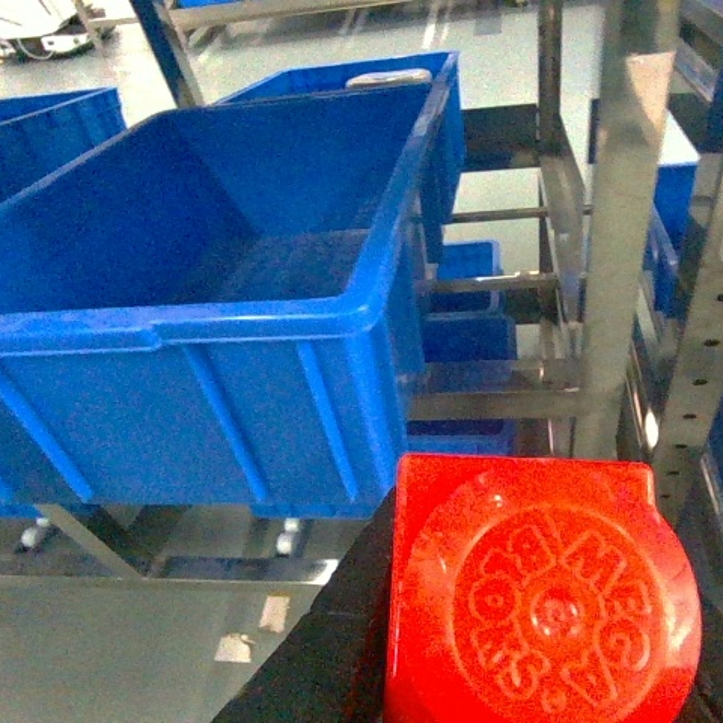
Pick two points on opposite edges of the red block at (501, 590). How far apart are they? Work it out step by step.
Physical size ~ 3.4 cm
Opposite edges: (392, 587), (699, 598)
Size in the image = sqrt((699 - 392)**2 + (598 - 587)**2) = 307 px
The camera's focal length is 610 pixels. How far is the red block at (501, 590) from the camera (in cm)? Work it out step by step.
Depth = focal length * physical size / size in the image = 610 * 3.4 / 307 = 6.8 cm
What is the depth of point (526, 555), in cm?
6.6
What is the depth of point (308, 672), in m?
0.062
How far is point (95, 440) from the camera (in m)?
0.387
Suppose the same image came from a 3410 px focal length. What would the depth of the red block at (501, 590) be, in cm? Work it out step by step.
Depth = focal length * physical size / size in the image = 3410 * 3.4 / 307 = 37.8 cm
